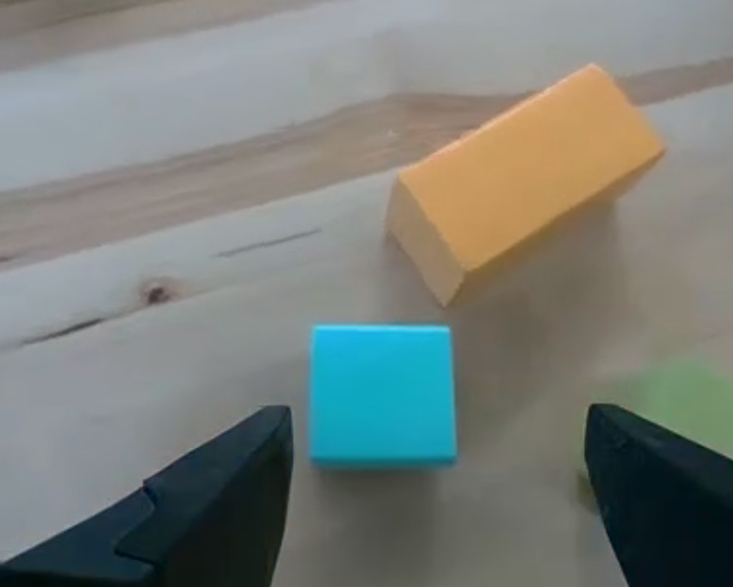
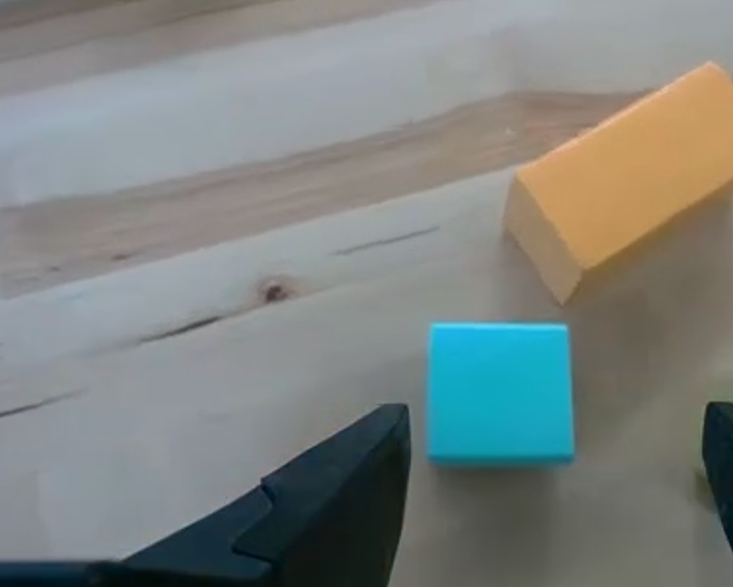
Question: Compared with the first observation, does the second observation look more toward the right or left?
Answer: left

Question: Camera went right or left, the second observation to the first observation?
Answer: right

